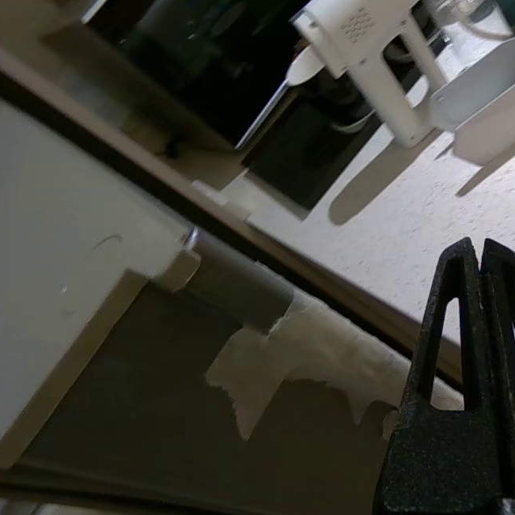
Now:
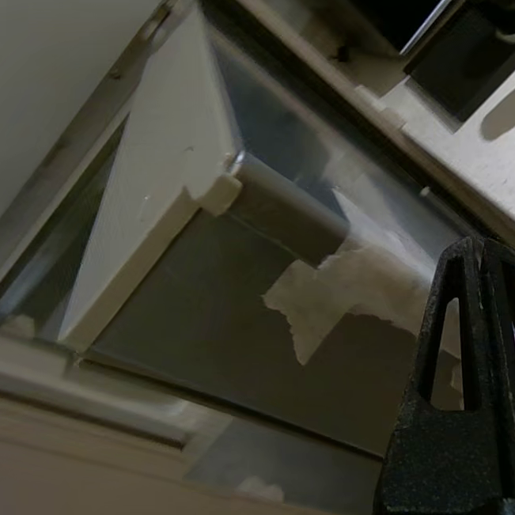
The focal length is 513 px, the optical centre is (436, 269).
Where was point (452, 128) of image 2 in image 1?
[300, 216]
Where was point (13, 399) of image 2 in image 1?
out of view
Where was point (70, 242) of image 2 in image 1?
out of view
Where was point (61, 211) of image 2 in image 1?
out of view
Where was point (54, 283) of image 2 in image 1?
out of view
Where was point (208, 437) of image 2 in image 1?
out of view
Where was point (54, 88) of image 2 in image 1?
out of view
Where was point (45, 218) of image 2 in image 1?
out of view
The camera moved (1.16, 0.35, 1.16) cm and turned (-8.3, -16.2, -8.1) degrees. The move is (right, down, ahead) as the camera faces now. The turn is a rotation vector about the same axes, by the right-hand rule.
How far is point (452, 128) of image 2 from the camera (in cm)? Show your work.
Same point in image 1: (300, 216)
Lens distortion: small
With the camera's turn undone = (300, 216) rotated by (8.3, 16.2, 8.1) degrees = (460, 133)
Disparity in x = 460 - 452 = 8 px, too small to triangulate
Depth by eye: about 68.3 cm
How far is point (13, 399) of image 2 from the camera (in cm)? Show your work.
Same point in image 1: out of view, so can't triangulate
Depth by eye: about 75.4 cm
